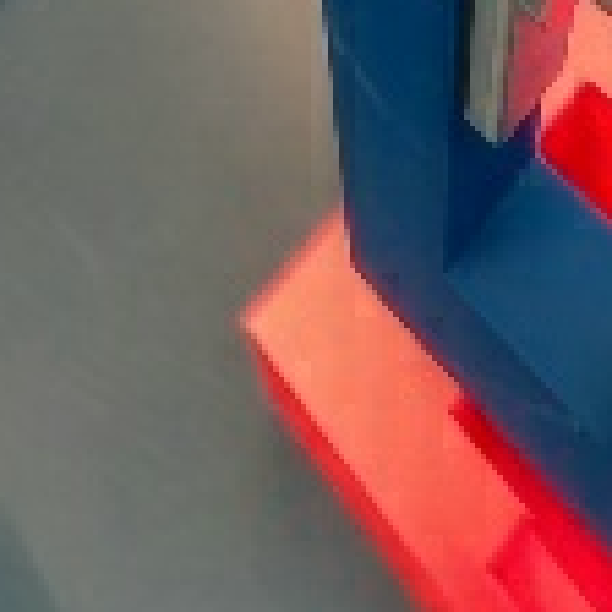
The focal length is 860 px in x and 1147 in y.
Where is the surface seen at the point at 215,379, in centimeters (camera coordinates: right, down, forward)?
(-3.3, 2.0, 32.9)

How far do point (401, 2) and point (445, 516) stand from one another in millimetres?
144

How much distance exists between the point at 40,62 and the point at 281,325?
7.37 inches

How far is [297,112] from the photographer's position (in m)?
0.365

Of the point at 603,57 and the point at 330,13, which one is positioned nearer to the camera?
the point at 330,13

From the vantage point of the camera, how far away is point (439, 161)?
147mm

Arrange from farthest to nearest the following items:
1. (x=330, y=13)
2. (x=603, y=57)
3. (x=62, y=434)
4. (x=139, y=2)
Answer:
(x=139, y=2)
(x=62, y=434)
(x=603, y=57)
(x=330, y=13)

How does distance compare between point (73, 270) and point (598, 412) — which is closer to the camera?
point (598, 412)

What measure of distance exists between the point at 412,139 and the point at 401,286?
0.046 metres

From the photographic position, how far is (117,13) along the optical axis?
0.398 metres

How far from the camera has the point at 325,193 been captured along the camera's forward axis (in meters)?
0.349

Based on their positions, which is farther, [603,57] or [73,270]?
[73,270]

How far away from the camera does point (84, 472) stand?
1.062 ft

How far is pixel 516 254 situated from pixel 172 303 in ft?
0.640

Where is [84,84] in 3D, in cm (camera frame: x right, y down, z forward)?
(-9.8, -7.5, 38.6)

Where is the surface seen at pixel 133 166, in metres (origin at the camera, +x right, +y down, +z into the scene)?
(-0.072, -0.045, 0.367)

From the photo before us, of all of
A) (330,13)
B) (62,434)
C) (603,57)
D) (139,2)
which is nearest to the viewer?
(330,13)

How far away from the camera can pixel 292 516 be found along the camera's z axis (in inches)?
12.09

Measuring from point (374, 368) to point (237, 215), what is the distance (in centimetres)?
10.9

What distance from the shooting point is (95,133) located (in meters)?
0.376

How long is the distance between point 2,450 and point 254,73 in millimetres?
153

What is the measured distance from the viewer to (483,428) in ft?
0.874

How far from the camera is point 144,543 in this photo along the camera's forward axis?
0.312m
